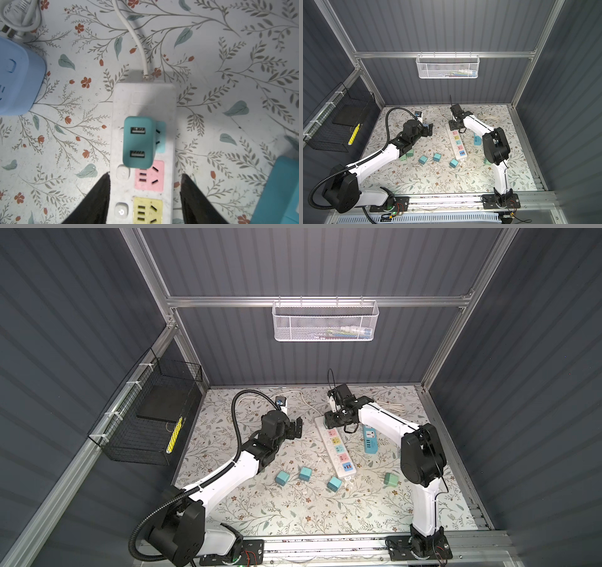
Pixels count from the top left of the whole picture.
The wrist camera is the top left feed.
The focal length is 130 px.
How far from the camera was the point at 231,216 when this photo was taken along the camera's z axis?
17.0 centimetres

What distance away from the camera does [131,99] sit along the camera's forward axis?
0.152 meters

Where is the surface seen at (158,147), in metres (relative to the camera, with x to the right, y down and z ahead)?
(0.009, 0.039, 0.149)

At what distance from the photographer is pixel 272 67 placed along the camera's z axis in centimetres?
16.8

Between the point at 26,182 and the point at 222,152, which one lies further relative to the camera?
the point at 26,182

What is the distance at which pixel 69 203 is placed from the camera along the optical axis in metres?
0.188

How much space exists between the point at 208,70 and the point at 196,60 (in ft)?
0.065

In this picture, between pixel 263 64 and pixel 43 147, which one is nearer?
pixel 263 64

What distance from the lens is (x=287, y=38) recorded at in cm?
16.7

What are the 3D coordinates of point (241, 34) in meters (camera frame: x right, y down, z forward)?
(0.124, -0.098, 0.171)

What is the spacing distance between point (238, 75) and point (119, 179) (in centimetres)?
19.8

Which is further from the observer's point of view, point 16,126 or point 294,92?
point 16,126

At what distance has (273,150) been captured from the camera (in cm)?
16.7

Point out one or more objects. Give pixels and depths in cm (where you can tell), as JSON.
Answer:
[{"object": "cord", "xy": [139, 48]}, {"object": "end socket", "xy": [160, 149], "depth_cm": 14.8}, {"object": "teal plug", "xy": [138, 141], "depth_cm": 10.5}, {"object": "white power strip", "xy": [143, 96], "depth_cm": 15.1}]

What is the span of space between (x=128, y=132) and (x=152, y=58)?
119mm

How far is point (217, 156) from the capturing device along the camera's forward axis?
172 millimetres

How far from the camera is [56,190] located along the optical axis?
0.190 metres

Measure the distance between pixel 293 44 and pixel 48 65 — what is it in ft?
1.141
